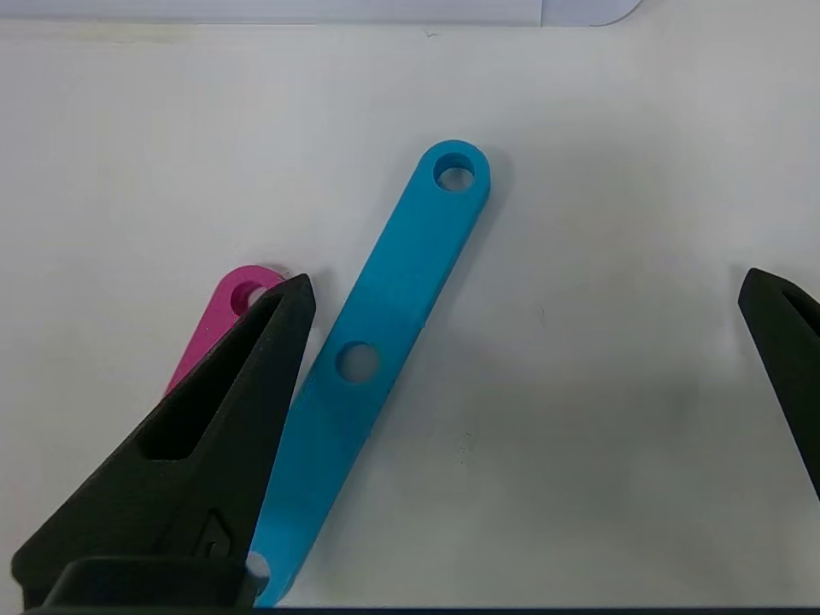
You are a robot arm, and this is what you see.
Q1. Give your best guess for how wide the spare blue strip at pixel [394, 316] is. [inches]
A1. 0.7 in

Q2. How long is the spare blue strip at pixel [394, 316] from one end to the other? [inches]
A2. 4.2 in

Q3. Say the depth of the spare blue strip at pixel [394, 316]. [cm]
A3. 13.2 cm

